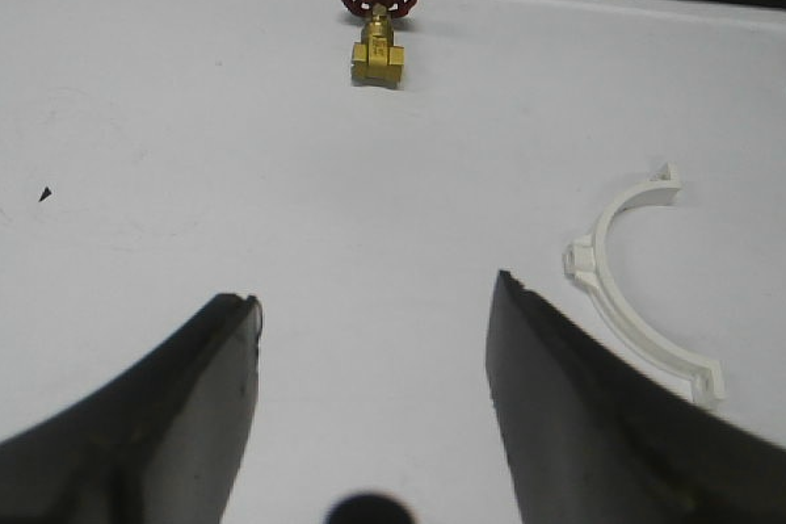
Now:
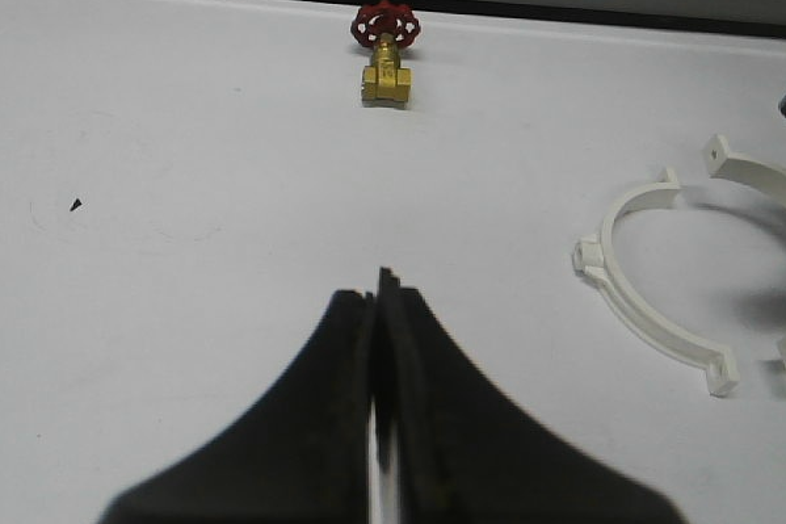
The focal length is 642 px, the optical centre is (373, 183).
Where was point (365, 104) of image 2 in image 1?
[355, 83]
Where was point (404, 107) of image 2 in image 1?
[397, 86]
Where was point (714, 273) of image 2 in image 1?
[709, 279]
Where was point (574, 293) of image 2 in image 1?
[562, 299]
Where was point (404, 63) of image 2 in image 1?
[398, 38]
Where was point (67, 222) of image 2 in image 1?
[36, 213]
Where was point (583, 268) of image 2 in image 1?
[574, 272]
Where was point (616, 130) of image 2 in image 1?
[619, 116]
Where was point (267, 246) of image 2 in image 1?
[246, 243]
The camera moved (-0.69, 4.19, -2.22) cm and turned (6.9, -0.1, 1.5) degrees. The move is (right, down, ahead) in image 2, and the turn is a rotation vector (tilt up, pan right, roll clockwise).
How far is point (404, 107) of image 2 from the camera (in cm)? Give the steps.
Match in image 1: (397, 86)
Lens distortion: small
Corrected for the turn = (397, 86) rotated by (-6.9, 0.1, -1.5) degrees = (396, 163)
Shift in y = 163 - 107 = 56 px
Pixels from centre = 163 - 183 = -20 px
Depth = (focal length * move down - pixels from centre * move ahead) / shift = (642 * 4.19 - (-20) * (-2.22)) / 56 = (2689.98 - 44.4) / 56 = 2645.58 / 56 = 47.2 cm
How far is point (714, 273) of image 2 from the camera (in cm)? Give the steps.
Match in image 1: (709, 279)
Lens distortion: small
Corrected for the turn = (709, 279) rotated by (-6.9, 0.1, -1.5) degrees = (722, 351)
Shift in y = 351 - 273 = 78 px
Pixels from centre = 351 - 183 = 168 px
Depth = (focal length * move down - pixels from centre * move ahead) / shift = (642 * 4.19 - 168 * (-2.22)) / 78 = (2689.98 - (-372.96)) / 78 = 3062.94 / 78 = 39.3 cm
